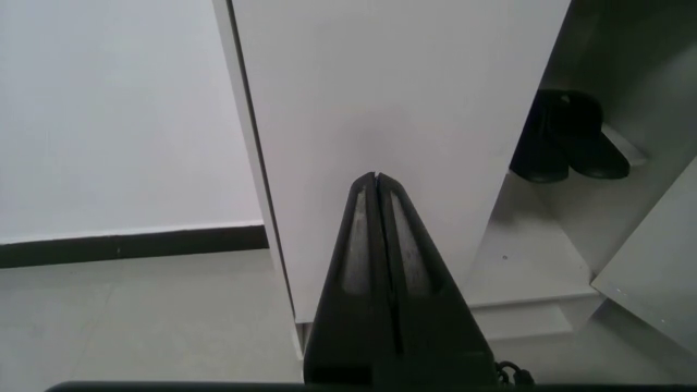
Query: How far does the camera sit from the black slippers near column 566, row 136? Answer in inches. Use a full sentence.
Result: Seen from the camera, the black slippers near column 566, row 136 lies at a depth of 21.3 in.
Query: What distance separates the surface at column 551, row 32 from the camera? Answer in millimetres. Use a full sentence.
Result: The estimated depth of the surface at column 551, row 32 from the camera is 302 mm.
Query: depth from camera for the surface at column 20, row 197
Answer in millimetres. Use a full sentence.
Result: The surface at column 20, row 197 is at a depth of 741 mm.
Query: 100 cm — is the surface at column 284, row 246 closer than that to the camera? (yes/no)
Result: yes
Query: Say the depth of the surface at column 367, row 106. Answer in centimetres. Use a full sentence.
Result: From the lens, the surface at column 367, row 106 is about 33.2 cm away.
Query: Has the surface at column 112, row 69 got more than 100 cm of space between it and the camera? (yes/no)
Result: no
